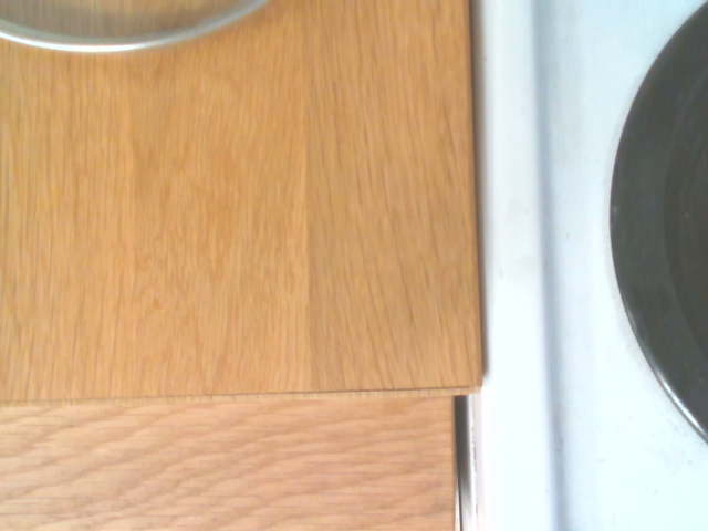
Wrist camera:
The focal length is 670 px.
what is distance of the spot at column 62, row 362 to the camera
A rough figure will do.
approximately 25 centimeters
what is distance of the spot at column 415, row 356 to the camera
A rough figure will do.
approximately 24 centimeters
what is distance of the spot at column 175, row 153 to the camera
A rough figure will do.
approximately 25 centimeters
